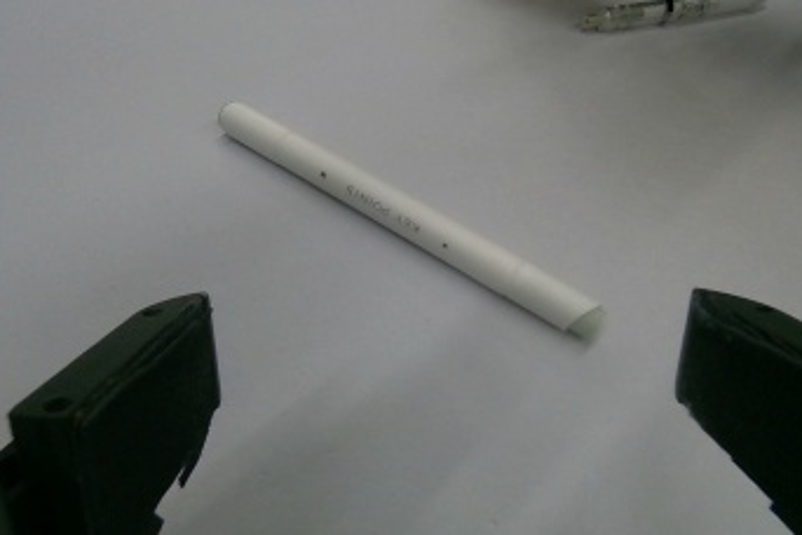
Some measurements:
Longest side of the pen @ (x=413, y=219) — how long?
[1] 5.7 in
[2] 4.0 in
[1]
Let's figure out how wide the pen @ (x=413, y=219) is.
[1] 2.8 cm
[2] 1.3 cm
[2]
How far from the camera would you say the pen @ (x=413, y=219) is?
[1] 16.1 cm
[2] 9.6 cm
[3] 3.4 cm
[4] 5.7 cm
[1]
